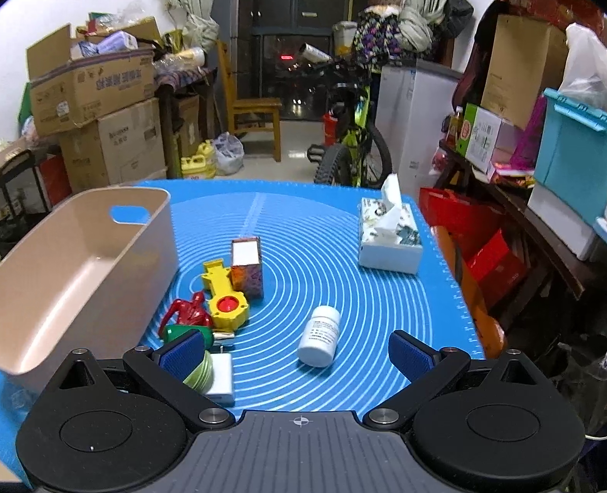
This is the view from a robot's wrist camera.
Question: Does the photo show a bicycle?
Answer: yes

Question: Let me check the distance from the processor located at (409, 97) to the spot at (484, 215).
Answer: No processor in view, so I can't say.

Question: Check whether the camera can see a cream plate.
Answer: no

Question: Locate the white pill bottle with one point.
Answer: (320, 337)

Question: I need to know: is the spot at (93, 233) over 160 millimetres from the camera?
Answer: yes

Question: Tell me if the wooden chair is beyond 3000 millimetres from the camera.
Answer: no

